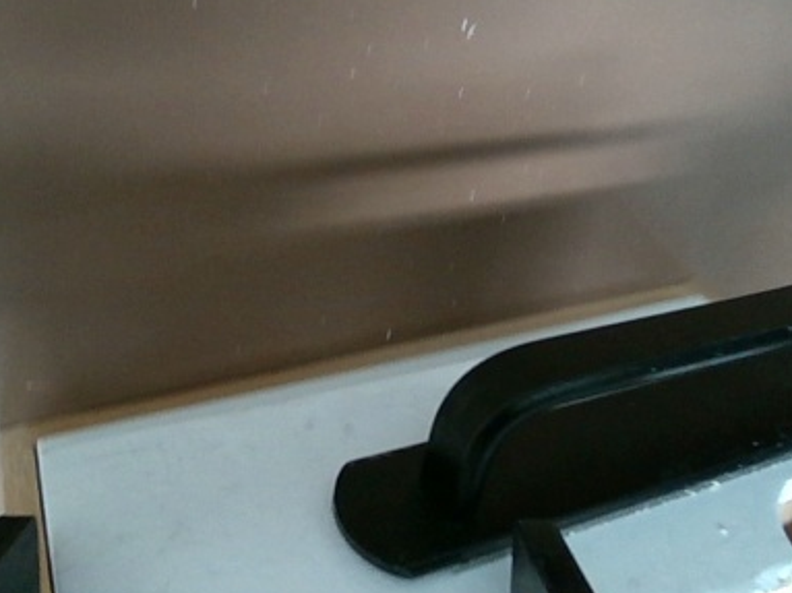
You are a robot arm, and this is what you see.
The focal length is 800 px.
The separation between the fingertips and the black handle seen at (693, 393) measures 158 mm.
